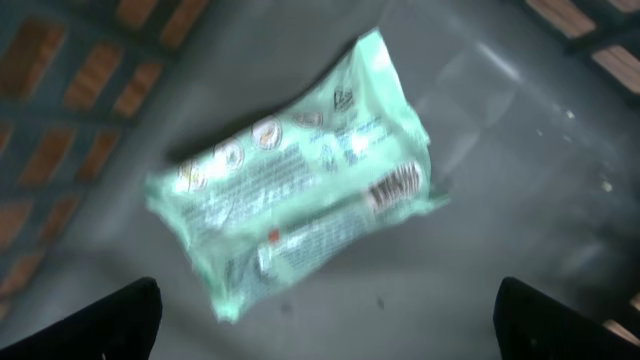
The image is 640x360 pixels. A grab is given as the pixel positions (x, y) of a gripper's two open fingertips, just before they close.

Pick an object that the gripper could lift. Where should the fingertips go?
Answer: [[251, 105], [349, 260]]

